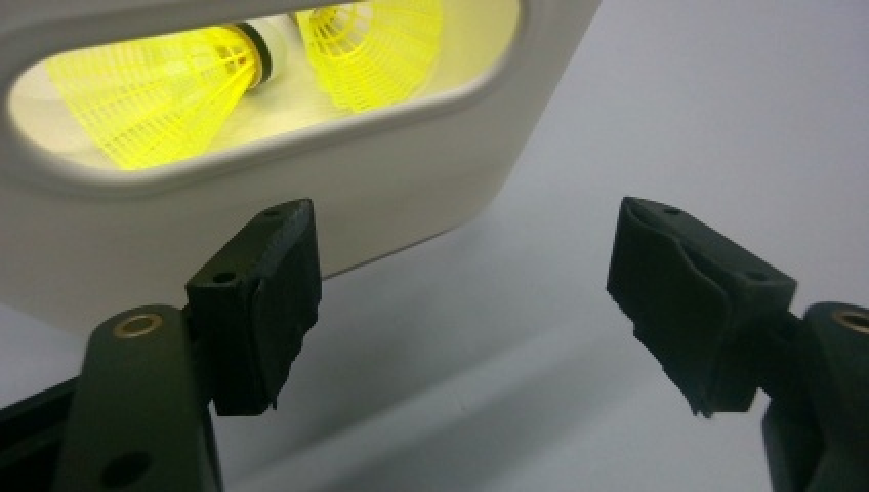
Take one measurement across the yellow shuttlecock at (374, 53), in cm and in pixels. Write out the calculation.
True size ≈ 5.7 cm
Edges: (311, 64), (439, 43)
Size in pixels = √((439 - 311)² + (64 - 43)²) = 130 px
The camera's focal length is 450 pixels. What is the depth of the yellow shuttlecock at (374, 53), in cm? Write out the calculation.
Distance from the camera = focal length × true size / size in pixels = 450 × 5.7 / 130 = 19.7 cm
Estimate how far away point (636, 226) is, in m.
0.094
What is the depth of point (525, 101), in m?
0.117
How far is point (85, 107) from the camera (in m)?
0.173
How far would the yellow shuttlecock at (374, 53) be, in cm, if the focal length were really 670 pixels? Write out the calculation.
Distance from the camera = focal length × true size / size in pixels = 670 × 5.7 / 130 = 29.4 cm
